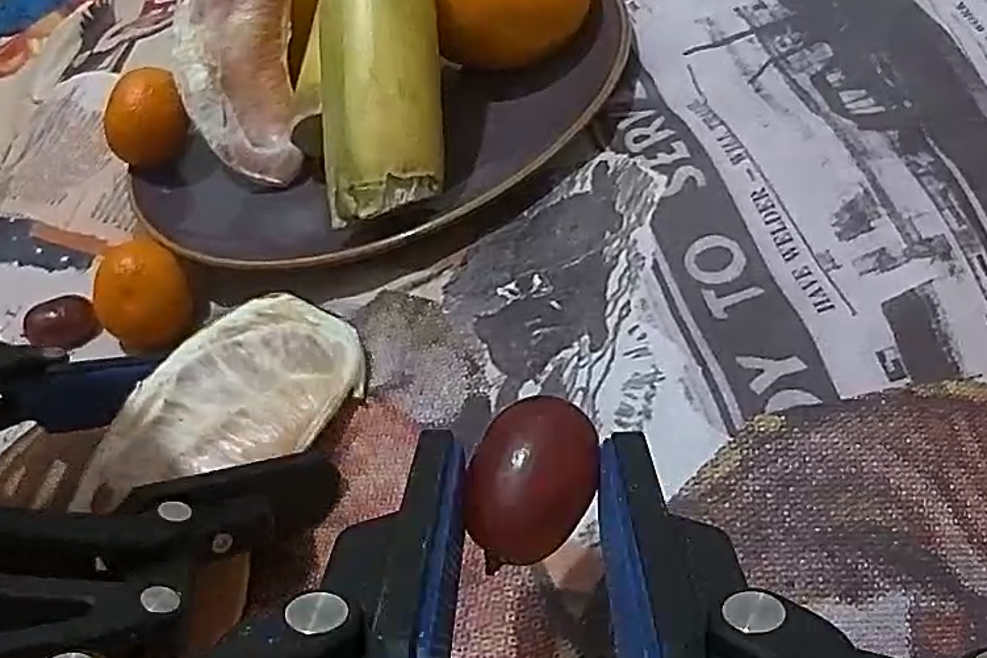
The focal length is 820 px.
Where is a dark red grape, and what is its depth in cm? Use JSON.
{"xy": [531, 474], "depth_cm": 11.8}
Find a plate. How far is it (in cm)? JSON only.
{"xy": [531, 141], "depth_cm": 25.0}
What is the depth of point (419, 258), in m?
0.234
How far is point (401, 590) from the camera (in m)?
0.086
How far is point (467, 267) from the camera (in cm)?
22.4
